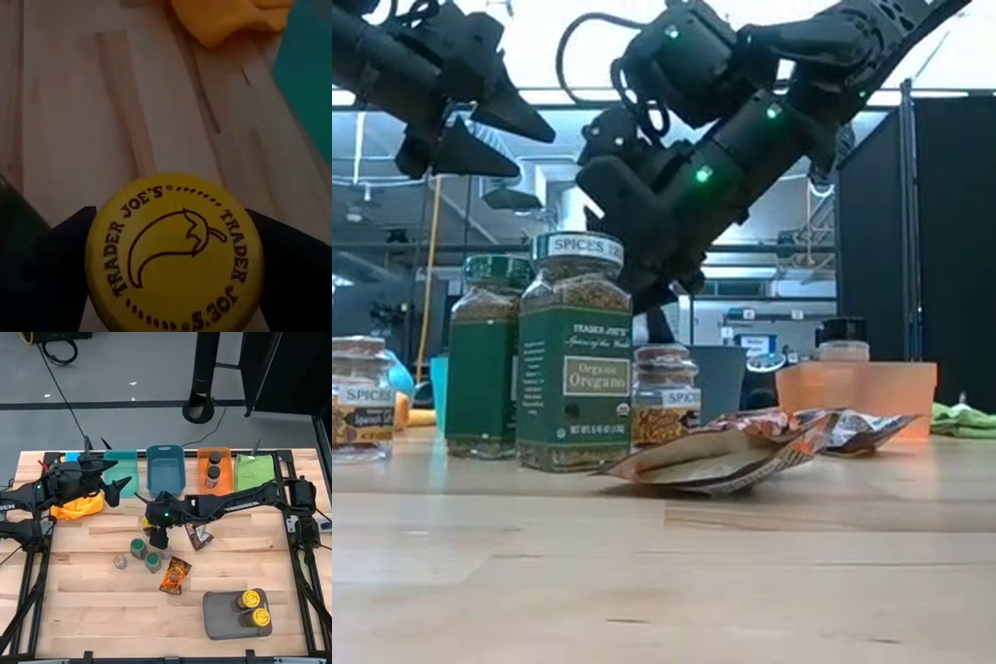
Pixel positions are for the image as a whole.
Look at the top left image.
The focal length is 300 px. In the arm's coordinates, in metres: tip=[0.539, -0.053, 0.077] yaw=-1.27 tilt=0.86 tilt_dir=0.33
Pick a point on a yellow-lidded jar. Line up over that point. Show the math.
Yellow-lidded jar: at (174, 251)
Going straight down, the gripper lands at: (171, 218)
Gap right in the image: about -0.001 m
Gap up in the image: about -0.017 m
Image right, in the arm's axes = (cos(yaw), sin(yaw)) = (cos(-1.27), sin(-1.27)) = (0.296, -0.955)
Image up, in the arm's axes = (-sin(yaw), cos(yaw)) = (0.955, 0.296)
Move = gap right * image right + gap up * image up = -0.001 * (0.296, -0.955) + (-0.017) * (0.955, 0.296) = (-0.017, -0.004) m
Goal = tip + move = (0.539, -0.053) + (-0.017, -0.004) = (0.522, -0.057) m
Distance to move = sqrt((-0.017)^2 + (-0.004)^2) = 0.017 m
Lined up before moving (within 0.02 m)? 0.017 < 0.02, so yes
